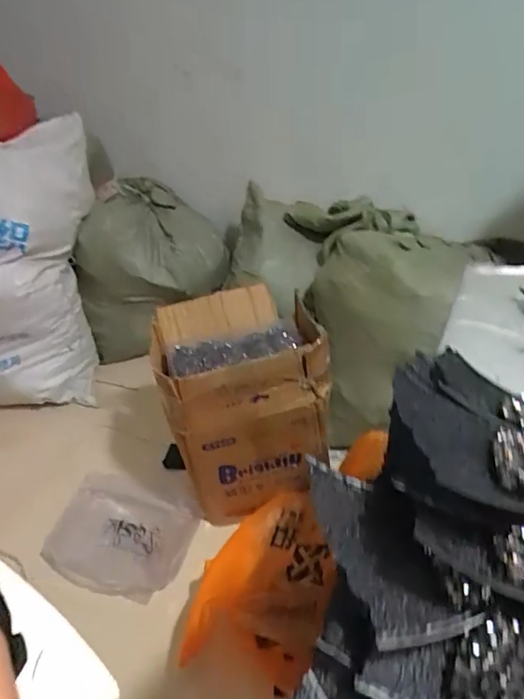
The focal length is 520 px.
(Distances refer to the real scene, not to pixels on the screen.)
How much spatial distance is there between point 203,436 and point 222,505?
0.697 feet

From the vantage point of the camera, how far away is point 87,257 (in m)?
1.538

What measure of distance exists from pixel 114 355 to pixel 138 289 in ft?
0.895

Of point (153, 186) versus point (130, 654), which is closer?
point (130, 654)

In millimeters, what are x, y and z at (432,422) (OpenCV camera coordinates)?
(95, 41, 293)

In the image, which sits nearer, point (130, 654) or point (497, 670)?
point (497, 670)

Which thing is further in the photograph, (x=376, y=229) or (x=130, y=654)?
(x=376, y=229)

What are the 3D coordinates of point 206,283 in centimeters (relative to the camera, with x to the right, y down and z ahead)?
(-17.3, -20.6, 164.6)

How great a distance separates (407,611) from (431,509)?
0.172 feet

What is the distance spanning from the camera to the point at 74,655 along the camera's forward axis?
1.192 ft

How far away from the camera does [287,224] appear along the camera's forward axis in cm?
154.5

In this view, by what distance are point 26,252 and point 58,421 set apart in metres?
0.511

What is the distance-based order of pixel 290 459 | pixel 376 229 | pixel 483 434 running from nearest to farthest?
1. pixel 483 434
2. pixel 290 459
3. pixel 376 229

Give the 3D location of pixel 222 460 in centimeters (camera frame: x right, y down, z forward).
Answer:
(-8.0, 22.6, 107.1)

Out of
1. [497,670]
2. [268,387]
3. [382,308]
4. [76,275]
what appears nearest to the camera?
[497,670]

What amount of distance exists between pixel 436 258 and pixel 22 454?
1269 mm

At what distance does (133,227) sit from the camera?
1.501m

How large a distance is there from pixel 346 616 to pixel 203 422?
0.754 meters

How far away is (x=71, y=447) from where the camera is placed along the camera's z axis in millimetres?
1528

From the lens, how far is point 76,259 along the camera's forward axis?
5.063 feet

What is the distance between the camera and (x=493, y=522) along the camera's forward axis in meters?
0.266

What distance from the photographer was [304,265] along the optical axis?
1505 mm

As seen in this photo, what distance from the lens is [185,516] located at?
1217 mm
